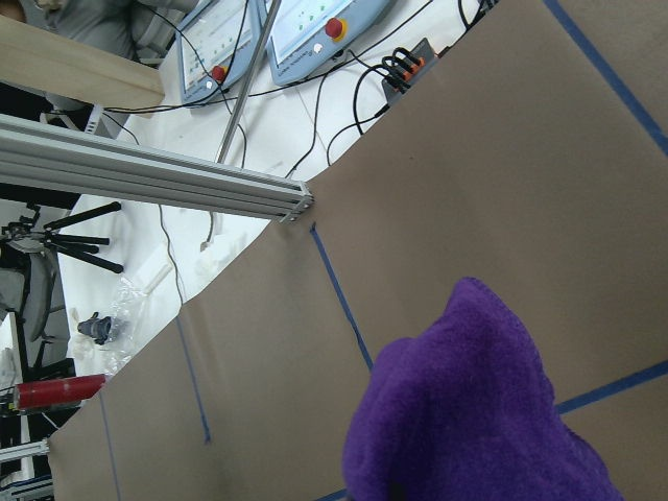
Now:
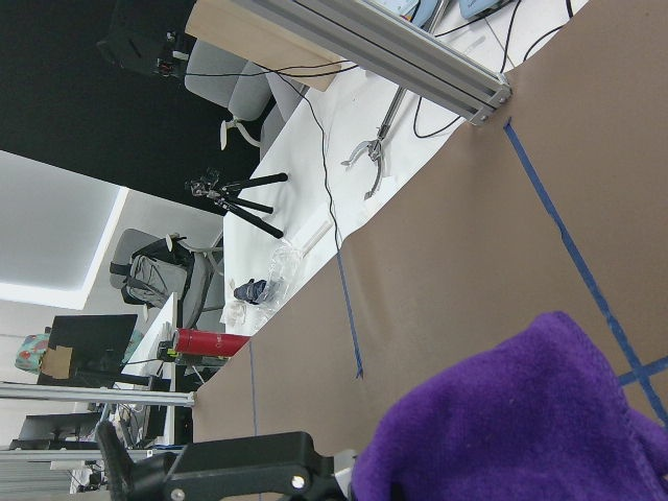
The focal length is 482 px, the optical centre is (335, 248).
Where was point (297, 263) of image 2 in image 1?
[142, 305]
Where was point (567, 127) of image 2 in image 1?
[358, 244]
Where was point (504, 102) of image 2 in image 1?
[308, 207]
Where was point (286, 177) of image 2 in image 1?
[119, 207]
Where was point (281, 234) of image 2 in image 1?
[121, 268]
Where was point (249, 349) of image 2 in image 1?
[100, 401]
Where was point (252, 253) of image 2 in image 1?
[92, 280]
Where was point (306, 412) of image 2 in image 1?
[163, 470]
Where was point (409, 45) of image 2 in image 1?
[209, 186]
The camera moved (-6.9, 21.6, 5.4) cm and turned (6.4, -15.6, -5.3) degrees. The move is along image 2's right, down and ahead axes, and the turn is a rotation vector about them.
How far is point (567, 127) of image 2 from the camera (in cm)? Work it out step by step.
In image 1: (358, 244)
Lens distortion: small
Without the rotation = (358, 244) rotated by (-6.4, 15.6, 5.3) degrees = (493, 308)
Disparity in y = 308 - 127 = 181 px
Pixels from centre = 308 - 248 = 60 px
Depth = (focal length · move down - pixels from centre · move ahead) / disparity = (482 · 21.6 - 60 · 5.4) / 181 = (10411.2 - 324) / 181 = 10087.2 / 181 = 55.7 cm
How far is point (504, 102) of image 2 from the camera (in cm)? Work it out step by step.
In image 1: (308, 207)
Lens distortion: small
Without the rotation = (308, 207) rotated by (-6.4, 15.6, 5.3) degrees = (442, 265)
Disparity in y = 265 - 102 = 163 px
Pixels from centre = 265 - 248 = 17 px
Depth = (focal length · move down - pixels from centre · move ahead) / disparity = (482 · 21.6 - 17 · 5.4) / 163 = (10411.2 - 91.8) / 163 = 10319.4 / 163 = 63.3 cm
